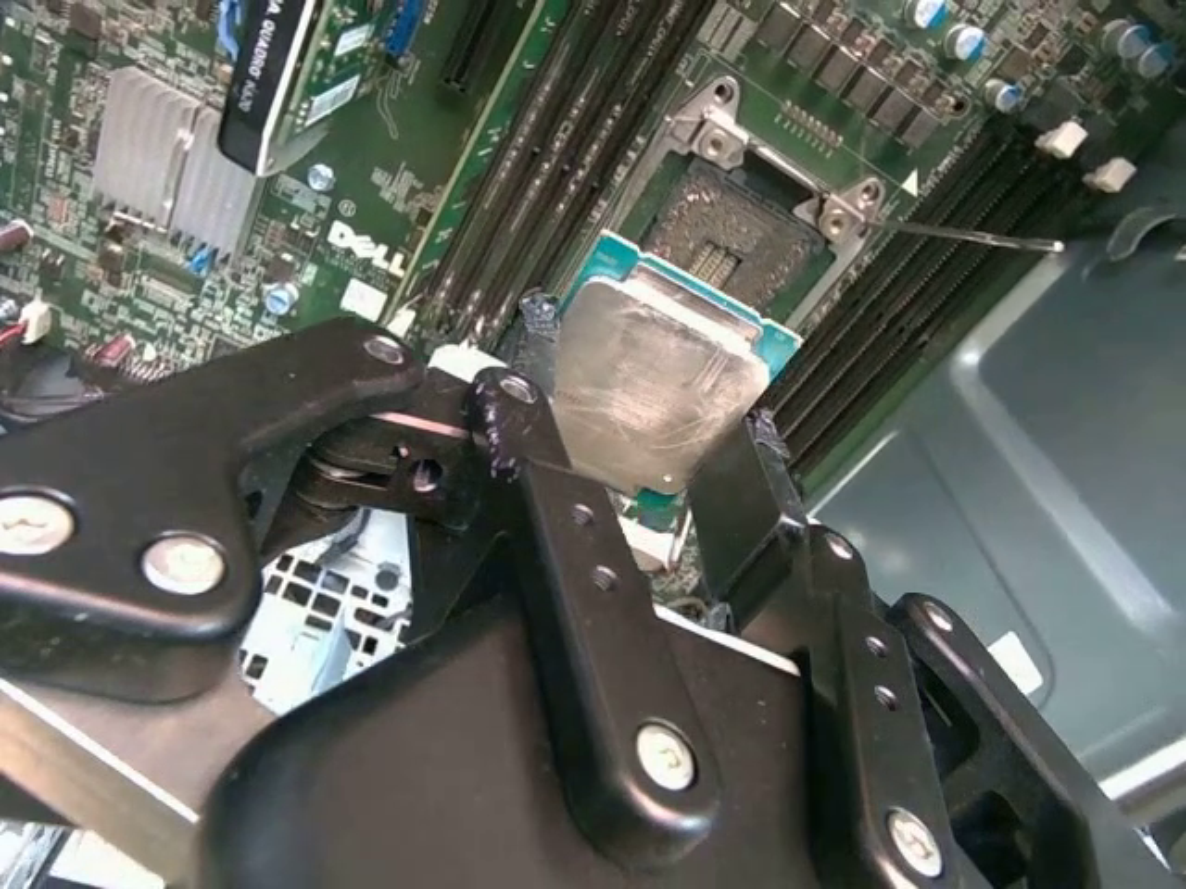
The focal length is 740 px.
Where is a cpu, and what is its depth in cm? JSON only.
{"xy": [653, 378], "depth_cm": 14.5}
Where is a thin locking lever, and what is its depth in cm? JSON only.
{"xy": [973, 237], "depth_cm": 23.0}
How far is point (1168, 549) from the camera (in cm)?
17.0
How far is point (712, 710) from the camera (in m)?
0.078
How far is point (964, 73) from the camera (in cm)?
20.7
